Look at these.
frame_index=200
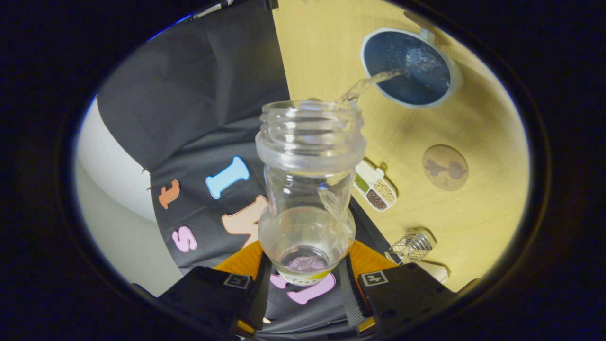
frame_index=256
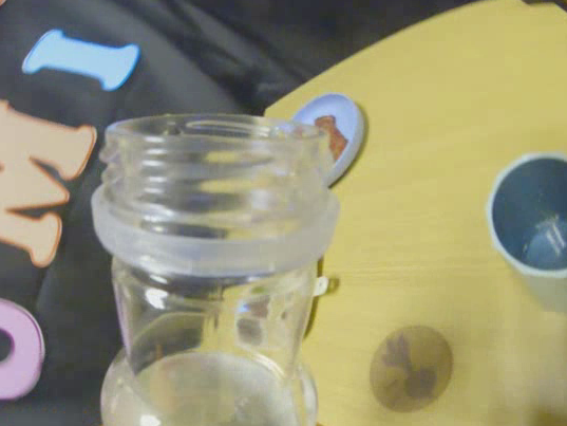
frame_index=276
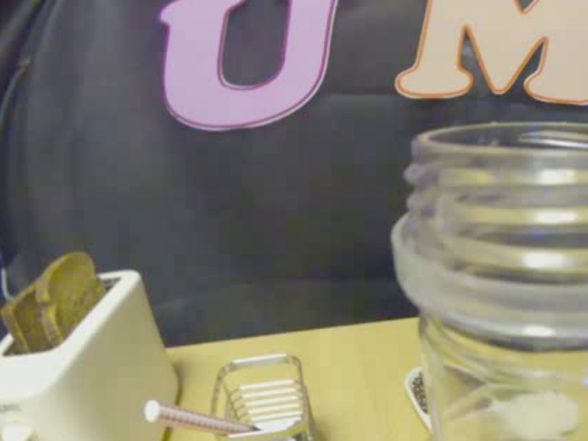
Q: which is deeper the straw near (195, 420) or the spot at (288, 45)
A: spot at (288, 45)
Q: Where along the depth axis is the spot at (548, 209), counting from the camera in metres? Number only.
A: 0.051
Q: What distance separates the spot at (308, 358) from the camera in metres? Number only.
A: 0.537
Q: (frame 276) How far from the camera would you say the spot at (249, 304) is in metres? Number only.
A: 0.743
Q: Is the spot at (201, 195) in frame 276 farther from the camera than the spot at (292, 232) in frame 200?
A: Yes
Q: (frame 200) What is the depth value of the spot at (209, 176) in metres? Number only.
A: 0.817
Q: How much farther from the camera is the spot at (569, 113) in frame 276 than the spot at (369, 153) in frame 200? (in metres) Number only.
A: 0.241
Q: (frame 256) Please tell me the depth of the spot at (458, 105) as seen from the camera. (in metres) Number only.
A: 0.373
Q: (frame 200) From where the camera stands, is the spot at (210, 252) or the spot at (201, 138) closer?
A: spot at (210, 252)
